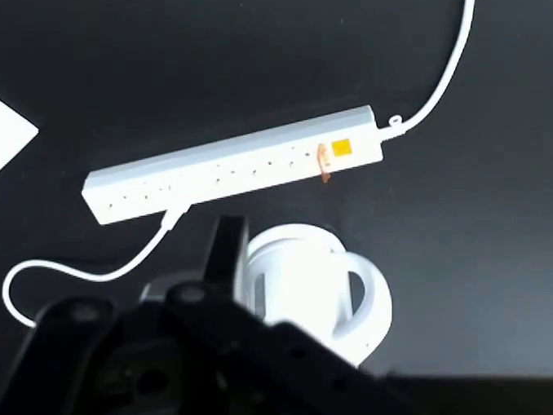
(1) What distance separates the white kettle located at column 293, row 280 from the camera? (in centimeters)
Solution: ~66.3 cm.
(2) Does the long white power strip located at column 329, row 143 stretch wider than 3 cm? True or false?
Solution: True.
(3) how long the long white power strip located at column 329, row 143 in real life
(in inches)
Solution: ~12.8 in.
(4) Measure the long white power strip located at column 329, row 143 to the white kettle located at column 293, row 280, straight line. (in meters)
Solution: ~0.160 m.
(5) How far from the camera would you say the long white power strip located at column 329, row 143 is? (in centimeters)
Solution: ~62.0 cm.
